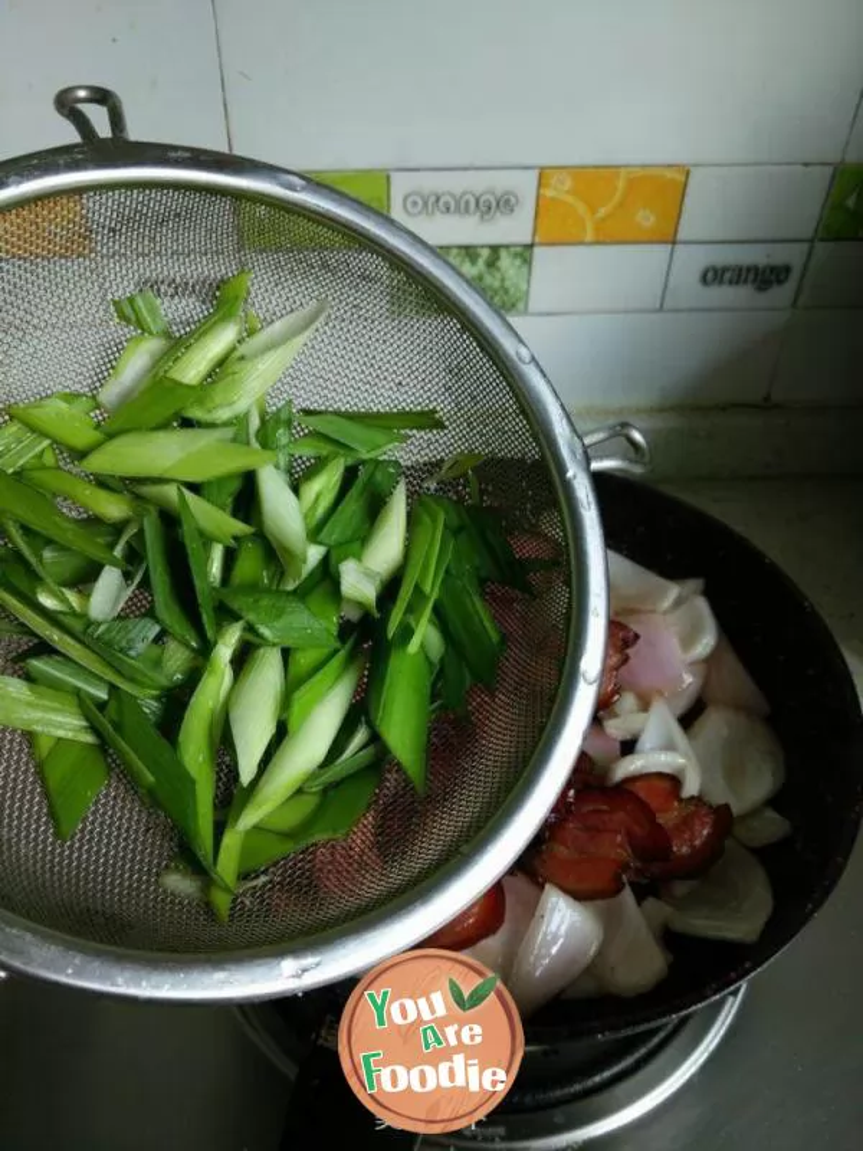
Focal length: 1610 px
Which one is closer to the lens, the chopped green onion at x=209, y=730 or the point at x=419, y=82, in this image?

the chopped green onion at x=209, y=730

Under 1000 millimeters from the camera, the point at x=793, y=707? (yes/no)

yes

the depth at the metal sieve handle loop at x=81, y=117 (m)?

0.504 meters

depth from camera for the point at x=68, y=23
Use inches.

22.3 inches

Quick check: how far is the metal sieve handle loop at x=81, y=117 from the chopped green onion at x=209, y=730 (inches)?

7.7 inches

